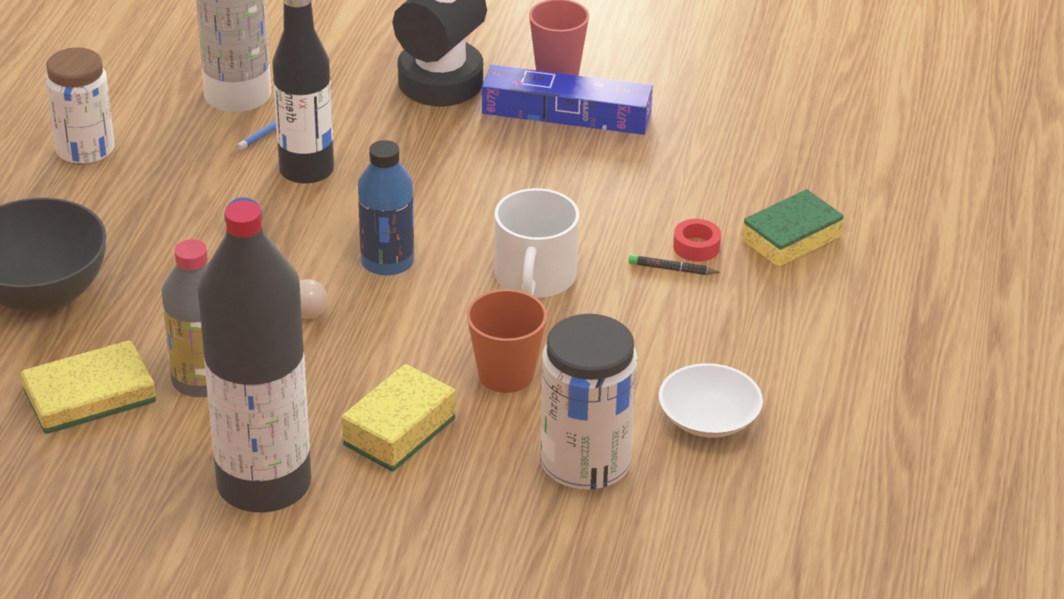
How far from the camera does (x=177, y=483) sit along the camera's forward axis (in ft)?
7.074

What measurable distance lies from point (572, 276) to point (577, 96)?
0.287 metres

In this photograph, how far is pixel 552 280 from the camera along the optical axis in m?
2.365

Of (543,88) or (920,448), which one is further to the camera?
(543,88)

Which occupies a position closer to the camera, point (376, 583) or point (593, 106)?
point (376, 583)

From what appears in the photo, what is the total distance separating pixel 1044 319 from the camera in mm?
2361

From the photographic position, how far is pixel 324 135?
2.493m

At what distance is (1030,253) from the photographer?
2445 millimetres

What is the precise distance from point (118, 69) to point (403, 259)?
50.4 centimetres

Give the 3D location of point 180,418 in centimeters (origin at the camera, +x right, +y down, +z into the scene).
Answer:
(-33.6, 11.4, 222.5)

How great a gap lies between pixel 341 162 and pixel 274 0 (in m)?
0.345

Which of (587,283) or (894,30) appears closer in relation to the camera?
(587,283)

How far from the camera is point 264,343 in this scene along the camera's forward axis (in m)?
2.004

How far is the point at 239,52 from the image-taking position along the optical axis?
2.573 m

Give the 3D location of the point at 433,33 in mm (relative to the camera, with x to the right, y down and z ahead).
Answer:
(-109, -294, 2577)

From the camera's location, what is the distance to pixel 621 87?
260.5cm

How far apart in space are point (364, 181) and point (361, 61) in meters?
0.394
